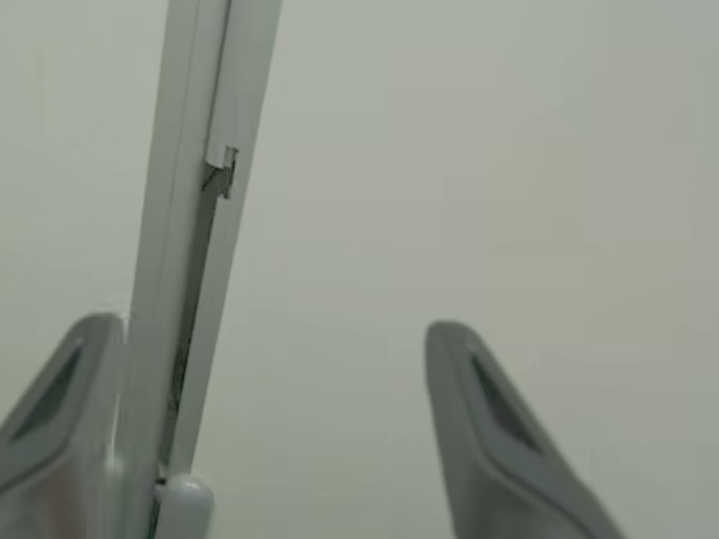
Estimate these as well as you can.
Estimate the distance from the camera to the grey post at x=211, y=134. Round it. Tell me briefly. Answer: Looks like 18 in.
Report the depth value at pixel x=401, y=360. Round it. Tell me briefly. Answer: Around 20 in.
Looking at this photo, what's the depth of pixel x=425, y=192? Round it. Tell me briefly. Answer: Depth: 19 in.
